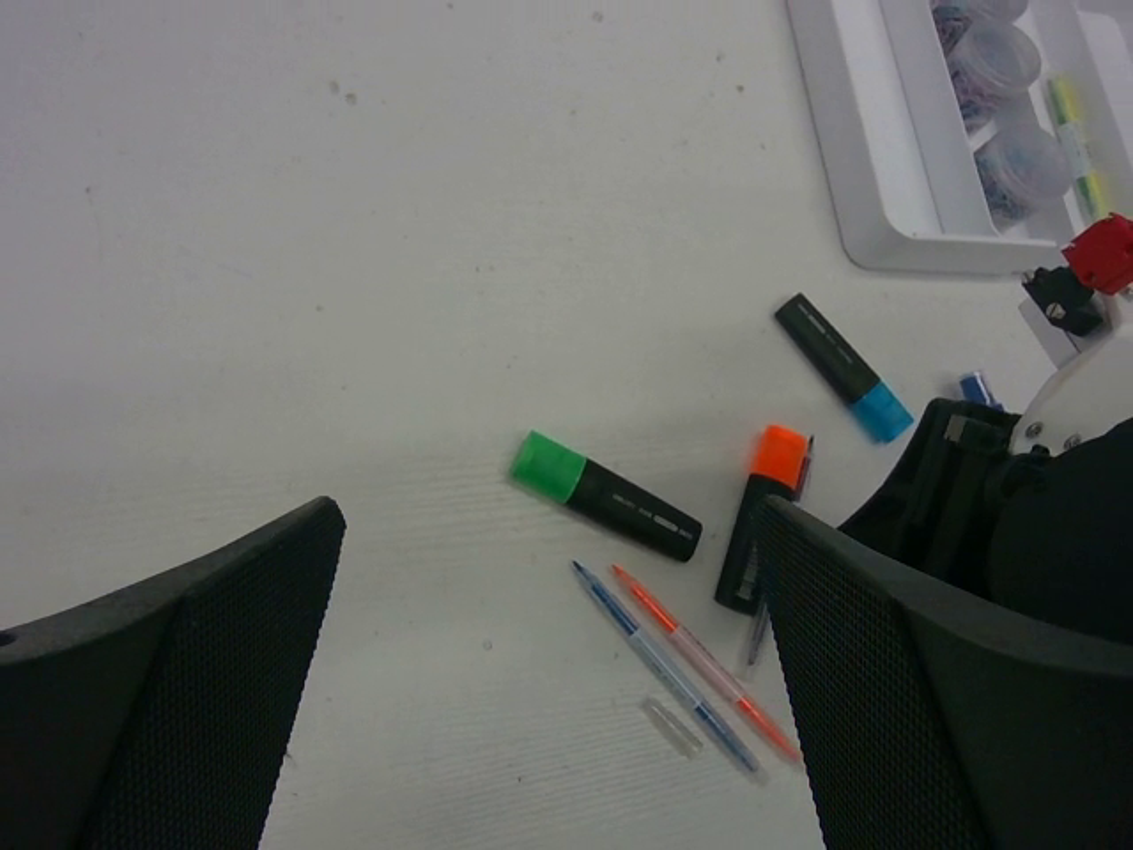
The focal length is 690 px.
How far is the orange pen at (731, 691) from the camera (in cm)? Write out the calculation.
Physical size: about 13.7 cm
Endpoints: (612, 566), (797, 759)
Size in the image = sqrt((797 - 612)^2 + (759 - 566)^2) = 267 px
Distance from the camera = focal length * physical size / size in the image = 690 * 13.7 / 267 = 35.4 cm
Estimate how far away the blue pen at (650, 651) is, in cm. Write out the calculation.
Physical size: about 14.0 cm
Endpoints: (572, 562), (756, 772)
Size in the image = sqrt((756 - 572)^2 + (772 - 562)^2) = 279 px
Distance from the camera = focal length * physical size / size in the image = 690 * 14.0 / 279 = 34.6 cm
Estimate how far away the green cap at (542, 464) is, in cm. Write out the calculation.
Physical size: about 3.3 cm
Endpoints: (520, 453), (578, 482)
Size in the image = sqrt((578 - 520)^2 + (482 - 453)^2) = 65 px
Distance from the camera = focal length * physical size / size in the image = 690 * 3.3 / 65 = 35.0 cm
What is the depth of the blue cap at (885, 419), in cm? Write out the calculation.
Physical size: about 3.1 cm
Endpoints: (865, 395), (898, 434)
Size in the image = sqrt((898 - 865)^2 + (434 - 395)^2) = 51 px
Distance from the camera = focal length * physical size / size in the image = 690 * 3.1 / 51 = 41.9 cm
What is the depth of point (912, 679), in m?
0.087
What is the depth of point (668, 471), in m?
0.379
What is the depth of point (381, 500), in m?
0.335
